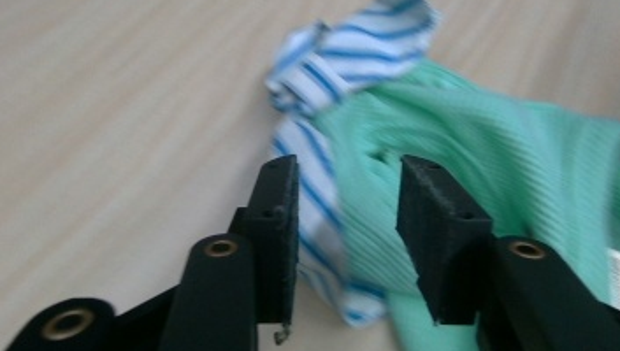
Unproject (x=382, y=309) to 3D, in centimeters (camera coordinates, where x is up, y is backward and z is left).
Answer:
(-5.5, -15.8, -3.0)

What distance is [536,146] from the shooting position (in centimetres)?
13.6

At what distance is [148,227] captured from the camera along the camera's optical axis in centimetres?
18.0

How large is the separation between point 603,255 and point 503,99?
6.5 cm

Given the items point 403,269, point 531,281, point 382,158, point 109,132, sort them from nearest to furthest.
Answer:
point 531,281, point 403,269, point 382,158, point 109,132

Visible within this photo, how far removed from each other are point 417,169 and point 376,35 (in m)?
0.099

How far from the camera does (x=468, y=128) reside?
0.148m

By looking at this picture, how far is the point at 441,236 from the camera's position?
0.076 m

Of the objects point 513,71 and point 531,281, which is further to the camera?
point 513,71

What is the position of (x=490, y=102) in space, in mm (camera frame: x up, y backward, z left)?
(28, -145, -70)

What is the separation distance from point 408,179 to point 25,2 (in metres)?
0.287

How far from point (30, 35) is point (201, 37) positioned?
0.108m

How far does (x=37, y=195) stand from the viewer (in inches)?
7.43

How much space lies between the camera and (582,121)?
0.148m

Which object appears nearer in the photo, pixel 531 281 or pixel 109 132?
pixel 531 281

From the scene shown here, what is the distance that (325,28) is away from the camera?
0.182 meters

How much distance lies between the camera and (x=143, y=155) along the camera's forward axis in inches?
7.76

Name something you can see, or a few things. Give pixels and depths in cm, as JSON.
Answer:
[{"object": "striped cloth", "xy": [331, 65], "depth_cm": 16.6}]
